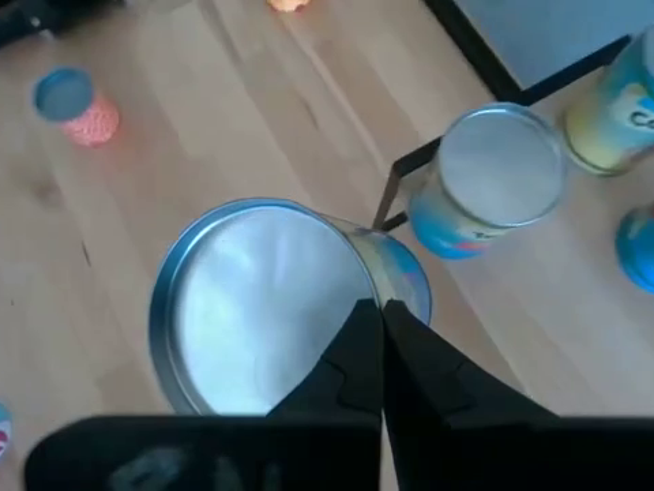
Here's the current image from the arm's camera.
How far does the camera sit from the surface at column 220, row 182? Answer in metres. Digits only.
0.487
checking depth order, the can @ column 252, row 321 or the surface at column 117, row 284 nearer the camera?
can @ column 252, row 321
Compute the depth of the surface at column 79, row 115 in camera coordinates. Answer in metres. Digits only.
0.449
Estimate the distance between the camera and the surface at column 279, row 296. Answer in metres. Digits only.
0.122
Say the depth of the surface at column 284, row 257. Answer in metres. Digits only.
0.121
Which is the far one, the surface at column 166, row 314 or the surface at column 71, row 413?
surface at column 71, row 413
